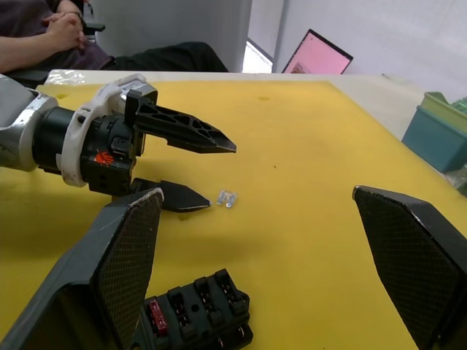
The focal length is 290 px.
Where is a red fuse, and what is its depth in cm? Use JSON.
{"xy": [157, 319], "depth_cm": 15.9}
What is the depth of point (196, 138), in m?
0.221
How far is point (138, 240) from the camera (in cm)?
7.8
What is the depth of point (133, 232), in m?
0.075
